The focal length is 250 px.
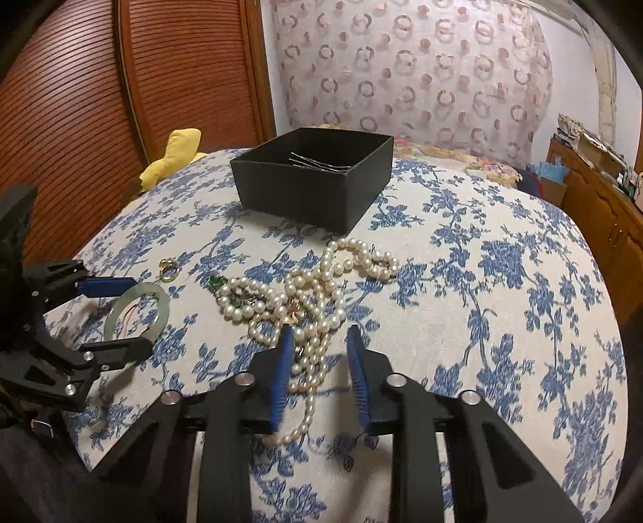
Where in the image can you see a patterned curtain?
[414,64]

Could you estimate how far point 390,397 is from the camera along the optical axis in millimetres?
74

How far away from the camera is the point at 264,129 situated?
1302mm

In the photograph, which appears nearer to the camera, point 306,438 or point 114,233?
point 306,438

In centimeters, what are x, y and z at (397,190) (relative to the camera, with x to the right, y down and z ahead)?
(8.7, -9.1, 26.0)

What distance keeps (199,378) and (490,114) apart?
7.238ft

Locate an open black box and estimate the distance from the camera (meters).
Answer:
(313, 176), 0.181 meters

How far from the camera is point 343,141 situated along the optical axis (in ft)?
0.888

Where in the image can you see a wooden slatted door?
(121, 81)

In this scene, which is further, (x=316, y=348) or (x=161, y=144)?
(x=161, y=144)

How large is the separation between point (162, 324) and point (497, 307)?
245mm

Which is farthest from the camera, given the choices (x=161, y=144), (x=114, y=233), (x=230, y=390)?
(x=161, y=144)

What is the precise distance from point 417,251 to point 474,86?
6.622 feet

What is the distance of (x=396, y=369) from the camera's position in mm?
125

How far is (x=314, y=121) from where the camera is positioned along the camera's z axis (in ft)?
6.442

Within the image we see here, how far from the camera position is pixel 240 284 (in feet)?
0.549

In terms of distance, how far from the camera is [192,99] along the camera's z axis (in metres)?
0.755

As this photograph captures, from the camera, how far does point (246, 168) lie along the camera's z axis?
0.697 ft

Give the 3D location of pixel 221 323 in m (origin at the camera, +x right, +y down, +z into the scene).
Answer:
(-0.067, 0.035, 0.156)
